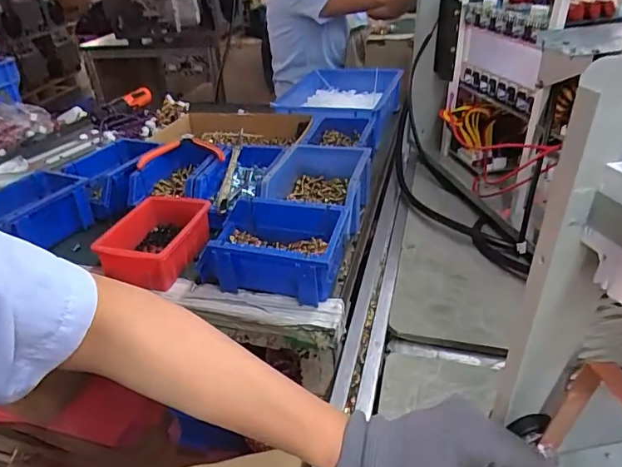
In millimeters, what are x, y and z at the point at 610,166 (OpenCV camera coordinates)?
(150, -33, 255)

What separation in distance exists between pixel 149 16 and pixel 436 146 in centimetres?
157.1

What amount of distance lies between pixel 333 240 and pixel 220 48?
1.580 meters

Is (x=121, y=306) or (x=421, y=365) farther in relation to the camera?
(x=421, y=365)

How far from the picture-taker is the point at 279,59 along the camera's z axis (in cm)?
136.5

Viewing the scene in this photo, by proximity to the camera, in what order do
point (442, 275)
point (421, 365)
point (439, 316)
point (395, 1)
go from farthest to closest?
point (395, 1) → point (442, 275) → point (439, 316) → point (421, 365)

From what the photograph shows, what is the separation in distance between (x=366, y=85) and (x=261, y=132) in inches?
11.51

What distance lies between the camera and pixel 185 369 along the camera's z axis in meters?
0.337

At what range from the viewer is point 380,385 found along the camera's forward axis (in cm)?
47.8

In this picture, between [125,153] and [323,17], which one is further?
[323,17]

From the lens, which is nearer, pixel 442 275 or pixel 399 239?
pixel 442 275

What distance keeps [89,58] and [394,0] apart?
5.083 feet

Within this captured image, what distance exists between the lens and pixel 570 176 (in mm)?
243

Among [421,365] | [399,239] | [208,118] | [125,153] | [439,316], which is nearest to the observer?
[421,365]

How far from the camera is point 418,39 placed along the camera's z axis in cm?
86.1

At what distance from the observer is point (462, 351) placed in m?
0.512

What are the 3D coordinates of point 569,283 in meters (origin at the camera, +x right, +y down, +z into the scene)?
(0.148, 0.029, 0.288)

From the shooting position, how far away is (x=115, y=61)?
2074 mm

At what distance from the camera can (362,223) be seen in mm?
693

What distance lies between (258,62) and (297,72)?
0.475 metres

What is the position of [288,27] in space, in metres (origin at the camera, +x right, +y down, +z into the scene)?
(-0.061, -0.528, 1.257)

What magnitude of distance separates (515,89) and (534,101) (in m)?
0.048

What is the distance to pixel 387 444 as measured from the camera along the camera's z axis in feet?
1.011
